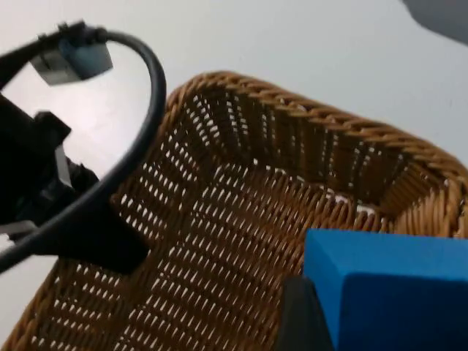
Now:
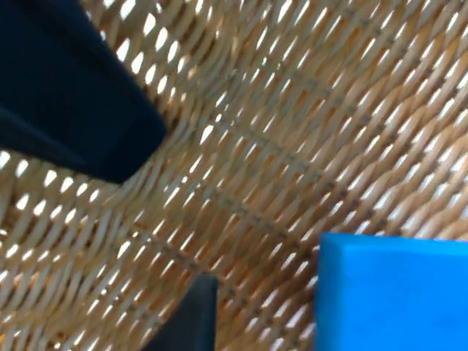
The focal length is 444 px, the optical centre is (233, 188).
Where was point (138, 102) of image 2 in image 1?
moved
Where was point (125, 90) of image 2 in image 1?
moved
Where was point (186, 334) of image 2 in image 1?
on the gripper
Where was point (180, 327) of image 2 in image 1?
on the gripper
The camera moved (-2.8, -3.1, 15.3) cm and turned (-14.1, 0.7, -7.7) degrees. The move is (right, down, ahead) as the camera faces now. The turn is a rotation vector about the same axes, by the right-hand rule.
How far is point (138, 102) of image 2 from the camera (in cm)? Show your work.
In image 1: it moved, so can't triangulate
Depth by eye ≈ 11.7 cm
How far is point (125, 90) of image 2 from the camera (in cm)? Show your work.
In image 1: it moved, so can't triangulate
Depth by eye ≈ 11.3 cm
